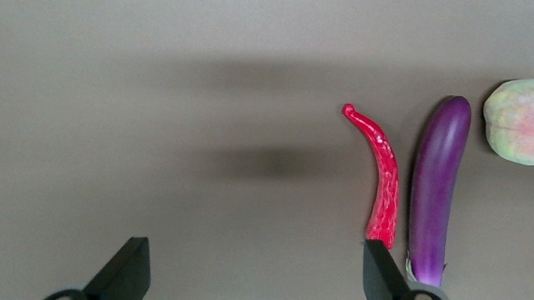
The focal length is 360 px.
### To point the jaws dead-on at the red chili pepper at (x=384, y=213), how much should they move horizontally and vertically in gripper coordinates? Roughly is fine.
right by 11 centimetres / down by 6 centimetres

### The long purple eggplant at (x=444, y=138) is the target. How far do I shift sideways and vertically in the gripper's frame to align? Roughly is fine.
right by 16 centimetres / up by 2 centimetres

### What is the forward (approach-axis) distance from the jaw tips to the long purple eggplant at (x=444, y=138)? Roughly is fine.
approx. 17 centimetres

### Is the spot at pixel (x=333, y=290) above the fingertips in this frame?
no

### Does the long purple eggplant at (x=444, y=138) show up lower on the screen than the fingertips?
no

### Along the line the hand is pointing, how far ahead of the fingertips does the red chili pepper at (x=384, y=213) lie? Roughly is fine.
approx. 19 centimetres

